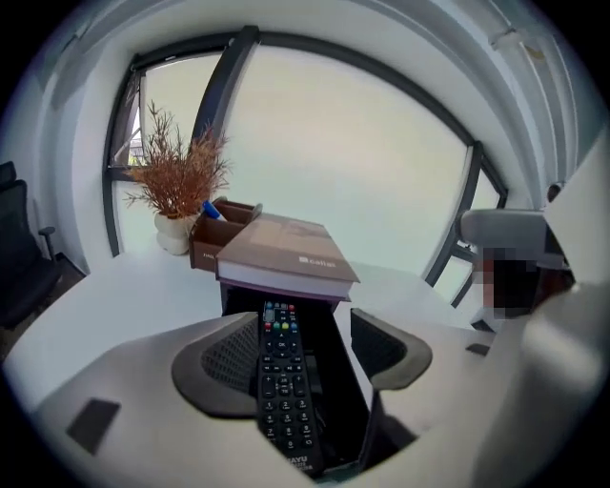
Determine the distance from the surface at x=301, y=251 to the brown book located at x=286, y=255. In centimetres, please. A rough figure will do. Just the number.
3

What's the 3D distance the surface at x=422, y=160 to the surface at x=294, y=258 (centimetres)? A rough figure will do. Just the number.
103

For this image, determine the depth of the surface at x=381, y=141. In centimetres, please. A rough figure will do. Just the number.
63

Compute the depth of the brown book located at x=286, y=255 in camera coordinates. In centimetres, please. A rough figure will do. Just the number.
19

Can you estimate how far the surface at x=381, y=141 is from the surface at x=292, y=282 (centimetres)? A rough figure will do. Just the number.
87

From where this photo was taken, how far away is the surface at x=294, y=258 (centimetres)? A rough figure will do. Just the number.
19

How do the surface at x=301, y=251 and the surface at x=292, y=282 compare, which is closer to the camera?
surface at x=292, y=282

